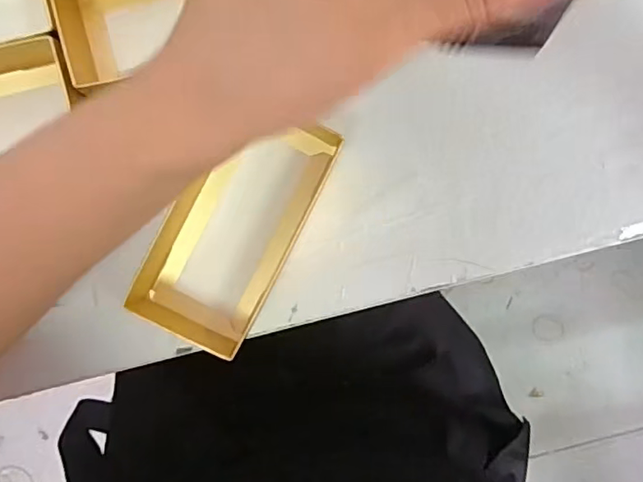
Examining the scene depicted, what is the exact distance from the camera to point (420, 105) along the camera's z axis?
272 millimetres

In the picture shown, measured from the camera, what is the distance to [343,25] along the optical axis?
5.89 inches

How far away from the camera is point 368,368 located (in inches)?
16.56

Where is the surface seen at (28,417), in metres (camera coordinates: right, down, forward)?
(-0.555, 0.334, 1.056)

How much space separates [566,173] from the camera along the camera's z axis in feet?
0.91

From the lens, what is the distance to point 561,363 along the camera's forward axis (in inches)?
40.11

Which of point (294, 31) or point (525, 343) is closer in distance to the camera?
point (294, 31)

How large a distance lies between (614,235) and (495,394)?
279 mm

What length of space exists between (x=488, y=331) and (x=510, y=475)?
57.4 cm

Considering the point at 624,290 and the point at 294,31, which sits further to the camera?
the point at 624,290

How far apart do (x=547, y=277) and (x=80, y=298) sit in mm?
903

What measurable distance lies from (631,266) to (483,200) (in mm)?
876

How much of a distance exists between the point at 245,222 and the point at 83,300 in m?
0.09

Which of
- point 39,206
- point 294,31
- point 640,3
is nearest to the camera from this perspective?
point 294,31

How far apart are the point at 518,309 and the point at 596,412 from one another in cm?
24.2

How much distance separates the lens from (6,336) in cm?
22.3

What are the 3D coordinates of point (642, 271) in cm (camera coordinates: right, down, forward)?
(59.0, 5.7, 100.1)

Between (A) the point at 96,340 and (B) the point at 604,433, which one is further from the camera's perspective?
(B) the point at 604,433

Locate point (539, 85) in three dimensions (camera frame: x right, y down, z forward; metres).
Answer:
(0.110, -0.078, 0.274)

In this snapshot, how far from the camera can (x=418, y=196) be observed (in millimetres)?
278

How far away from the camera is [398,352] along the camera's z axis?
0.43m

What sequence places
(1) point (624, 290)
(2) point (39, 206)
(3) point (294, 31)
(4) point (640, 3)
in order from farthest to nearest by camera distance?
(1) point (624, 290) → (4) point (640, 3) → (2) point (39, 206) → (3) point (294, 31)

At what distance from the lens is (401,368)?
422 millimetres
